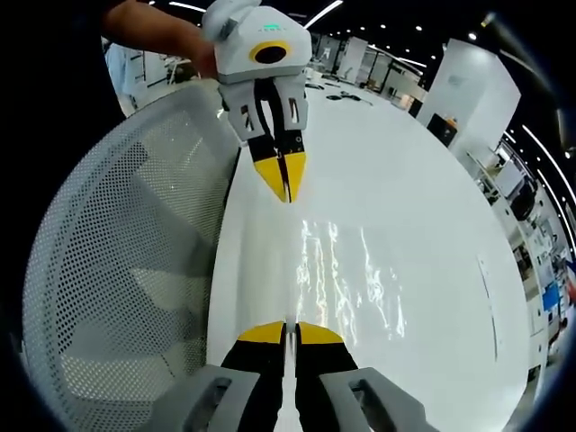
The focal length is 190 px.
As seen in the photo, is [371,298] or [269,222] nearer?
[371,298]

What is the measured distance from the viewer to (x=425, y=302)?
0.225 m

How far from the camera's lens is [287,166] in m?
0.171

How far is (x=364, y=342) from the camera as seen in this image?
0.605ft

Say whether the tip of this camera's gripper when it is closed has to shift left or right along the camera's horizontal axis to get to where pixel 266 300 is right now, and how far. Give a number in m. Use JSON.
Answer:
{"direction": "left", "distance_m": 0.036}

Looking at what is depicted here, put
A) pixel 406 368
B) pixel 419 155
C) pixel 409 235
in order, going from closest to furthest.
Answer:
pixel 406 368 < pixel 409 235 < pixel 419 155

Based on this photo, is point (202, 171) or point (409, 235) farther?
point (409, 235)

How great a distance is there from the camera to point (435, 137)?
3.146 feet

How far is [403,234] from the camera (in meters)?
0.295

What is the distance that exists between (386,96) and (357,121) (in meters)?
6.345

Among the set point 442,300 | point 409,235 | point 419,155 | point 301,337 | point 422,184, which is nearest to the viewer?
point 301,337

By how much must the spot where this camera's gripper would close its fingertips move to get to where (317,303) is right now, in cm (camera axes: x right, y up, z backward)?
(2.1, -2.7, -7.7)

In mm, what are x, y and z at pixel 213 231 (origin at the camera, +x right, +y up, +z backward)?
(-104, 0, -249)

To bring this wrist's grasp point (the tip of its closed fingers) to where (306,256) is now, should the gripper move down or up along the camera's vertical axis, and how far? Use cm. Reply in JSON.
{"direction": "up", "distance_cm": 2.4}

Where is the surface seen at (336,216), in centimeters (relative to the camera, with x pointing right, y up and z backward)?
(7.2, 2.4, -28.5)

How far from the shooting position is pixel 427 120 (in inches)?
80.99

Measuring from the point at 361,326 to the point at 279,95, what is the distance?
0.265 metres

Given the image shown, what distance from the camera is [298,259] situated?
0.233 metres

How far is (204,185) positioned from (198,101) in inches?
6.07

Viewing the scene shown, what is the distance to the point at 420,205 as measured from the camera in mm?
361

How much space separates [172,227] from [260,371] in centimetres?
19.7

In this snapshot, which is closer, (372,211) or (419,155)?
(372,211)

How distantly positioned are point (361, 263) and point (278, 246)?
11.6 centimetres

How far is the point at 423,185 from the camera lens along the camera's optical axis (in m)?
0.421

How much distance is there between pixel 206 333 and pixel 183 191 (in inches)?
7.04

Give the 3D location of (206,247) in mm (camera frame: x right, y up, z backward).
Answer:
(-107, -20, -230)

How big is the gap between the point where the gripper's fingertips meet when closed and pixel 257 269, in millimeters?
101
